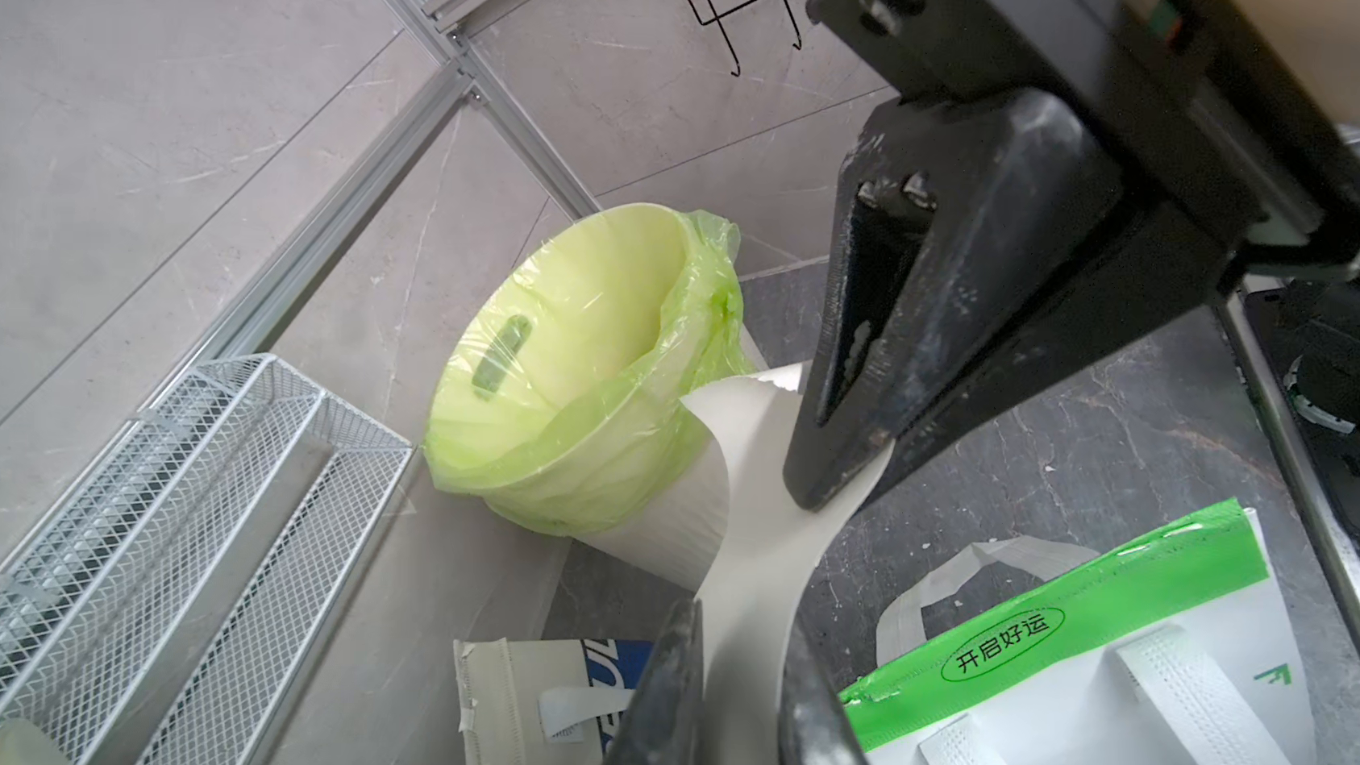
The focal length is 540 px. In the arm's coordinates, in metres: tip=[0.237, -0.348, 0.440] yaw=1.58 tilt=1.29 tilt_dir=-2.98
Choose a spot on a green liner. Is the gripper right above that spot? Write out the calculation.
Green liner: pixel (704, 265)
Where the gripper would land: (730, 632)
Offset right in the image ≈ -0.085 m
Offset up in the image ≈ 0.276 m
Image right, in the arm's axes = (cos(yaw), sin(yaw)) = (cos(1.58), sin(1.58)) = (-0.009, 1.000)
Image up, in the arm's axes = (-sin(yaw), cos(yaw)) = (-1.000, -0.009)
Move = offset right × image right + offset up × image up = -0.085 × (-0.009, 1.000) + 0.276 × (-1.000, -0.009) = (-0.275, -0.087) m
Goal = tip + move = (0.237, -0.348) + (-0.275, -0.087) = (-0.038, -0.435) m
Distance to move = √((-0.275)² + (-0.087)²) = 0.288 m
Lined up (within 0.02 m)? 0.288 ≥ 0.02, so no
